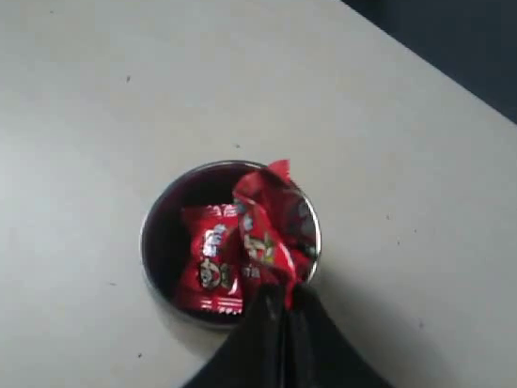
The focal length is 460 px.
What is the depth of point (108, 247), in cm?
24.3
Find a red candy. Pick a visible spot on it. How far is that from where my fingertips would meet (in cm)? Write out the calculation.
Where the fingertips would meet: at (286, 315), depth ≈ 12.0 cm
Red candy: at (210, 282), depth ≈ 16.3 cm
Forward = object depth − fingertip depth = 16.3 − 12.0 = 4.3 cm
Right of the fingertips ≈ -2.7 cm
Down from the fingertips ≈ 0.0 cm
Distance = √(forward² + right² + down²) = √(4.3² + (-2.7)² + 0.0²) = 5.1 cm
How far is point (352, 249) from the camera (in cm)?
24.9
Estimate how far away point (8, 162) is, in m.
0.263
